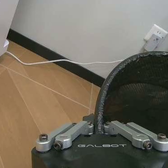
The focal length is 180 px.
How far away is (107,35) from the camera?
0.867 m

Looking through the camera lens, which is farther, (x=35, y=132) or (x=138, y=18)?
(x=138, y=18)

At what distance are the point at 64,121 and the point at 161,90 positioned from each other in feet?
1.502

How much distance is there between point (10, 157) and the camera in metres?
0.470

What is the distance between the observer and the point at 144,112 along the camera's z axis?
28.5 cm

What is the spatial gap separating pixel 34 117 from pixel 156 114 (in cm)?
44.6

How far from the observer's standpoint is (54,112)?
26.76 inches

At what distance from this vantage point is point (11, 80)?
0.702 meters

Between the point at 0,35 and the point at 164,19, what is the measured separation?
27.74 inches

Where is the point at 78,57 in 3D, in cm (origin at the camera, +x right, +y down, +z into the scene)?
(-3.0, -14.2, 93.9)

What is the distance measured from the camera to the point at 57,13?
84.0cm

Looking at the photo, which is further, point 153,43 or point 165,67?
point 153,43

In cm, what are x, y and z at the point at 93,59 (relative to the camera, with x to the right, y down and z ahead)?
(5.1, -13.0, 93.6)

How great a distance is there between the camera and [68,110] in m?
0.732

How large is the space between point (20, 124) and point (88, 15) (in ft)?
1.867

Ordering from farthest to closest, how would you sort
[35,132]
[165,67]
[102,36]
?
[102,36], [35,132], [165,67]

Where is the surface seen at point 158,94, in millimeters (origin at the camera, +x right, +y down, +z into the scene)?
(118, 16, 279)

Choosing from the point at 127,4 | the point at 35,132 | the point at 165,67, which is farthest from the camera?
the point at 127,4

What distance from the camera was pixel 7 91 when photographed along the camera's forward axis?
0.650 meters

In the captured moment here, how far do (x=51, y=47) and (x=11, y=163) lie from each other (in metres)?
0.613

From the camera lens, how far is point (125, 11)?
0.806m

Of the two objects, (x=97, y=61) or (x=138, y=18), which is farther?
(x=97, y=61)

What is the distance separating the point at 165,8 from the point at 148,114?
2.256 feet
